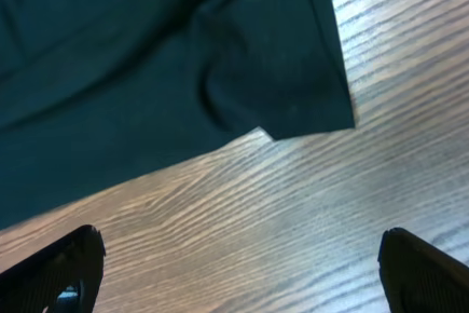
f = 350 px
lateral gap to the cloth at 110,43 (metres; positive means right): -0.094
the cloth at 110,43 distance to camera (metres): 0.249
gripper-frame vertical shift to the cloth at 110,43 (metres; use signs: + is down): -0.015
